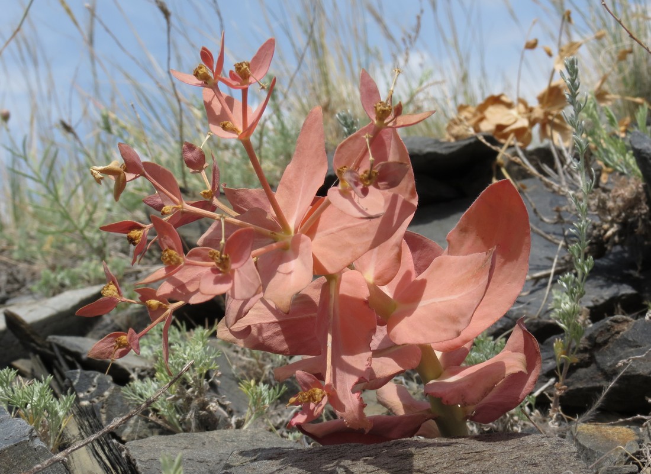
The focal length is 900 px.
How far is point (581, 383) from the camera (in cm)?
37.3
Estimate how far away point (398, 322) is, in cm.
27.7
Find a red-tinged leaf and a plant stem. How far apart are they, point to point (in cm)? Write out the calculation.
Red-tinged leaf: pixel (509, 252), depth ≈ 28.8 cm
Plant stem: pixel (266, 186), depth ≈ 27.3 cm
Difference across the image ≈ 8.0 cm
Depth difference = 28.8 − 27.3 = 1.5 cm
Straight-line distance = √(difference across the image² + depth difference²) = √(8.0² + 1.5²) = 8.1 cm
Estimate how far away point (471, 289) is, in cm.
26.9
